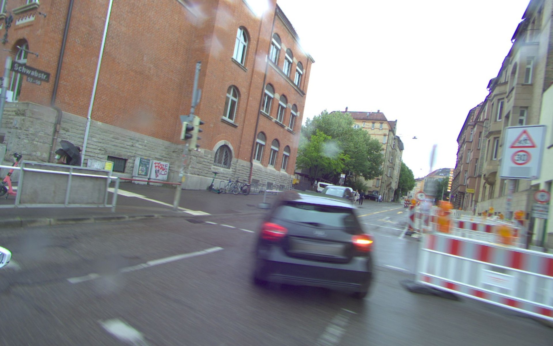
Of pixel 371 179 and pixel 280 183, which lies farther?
pixel 371 179

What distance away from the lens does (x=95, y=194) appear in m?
7.28

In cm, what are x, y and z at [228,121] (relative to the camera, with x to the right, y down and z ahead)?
(-356, -409, 2052)

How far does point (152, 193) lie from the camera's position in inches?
551

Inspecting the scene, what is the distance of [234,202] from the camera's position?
15166 millimetres

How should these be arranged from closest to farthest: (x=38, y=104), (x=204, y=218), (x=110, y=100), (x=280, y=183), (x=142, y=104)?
(x=204, y=218) → (x=38, y=104) → (x=110, y=100) → (x=142, y=104) → (x=280, y=183)

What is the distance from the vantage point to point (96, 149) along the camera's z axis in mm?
14307

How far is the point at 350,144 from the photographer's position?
4570cm

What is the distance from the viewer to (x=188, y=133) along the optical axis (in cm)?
981

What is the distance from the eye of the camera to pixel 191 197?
1463 cm

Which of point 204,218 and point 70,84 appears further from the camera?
point 70,84

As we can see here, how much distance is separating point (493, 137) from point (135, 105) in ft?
97.0

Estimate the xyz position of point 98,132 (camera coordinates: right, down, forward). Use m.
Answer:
(-8.99, -2.33, 14.30)

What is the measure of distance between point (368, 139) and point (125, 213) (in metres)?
51.4

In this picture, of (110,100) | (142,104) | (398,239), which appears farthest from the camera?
(142,104)

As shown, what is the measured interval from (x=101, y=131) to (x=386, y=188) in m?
64.5

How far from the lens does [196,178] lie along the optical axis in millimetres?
18057

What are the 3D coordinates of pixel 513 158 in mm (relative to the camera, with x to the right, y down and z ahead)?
(9152, -832, 11015)

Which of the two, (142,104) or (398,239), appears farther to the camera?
(142,104)

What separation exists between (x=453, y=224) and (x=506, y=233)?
1552 millimetres

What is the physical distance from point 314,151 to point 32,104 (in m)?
31.3

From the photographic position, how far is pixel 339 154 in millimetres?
41171

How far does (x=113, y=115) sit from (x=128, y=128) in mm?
1045
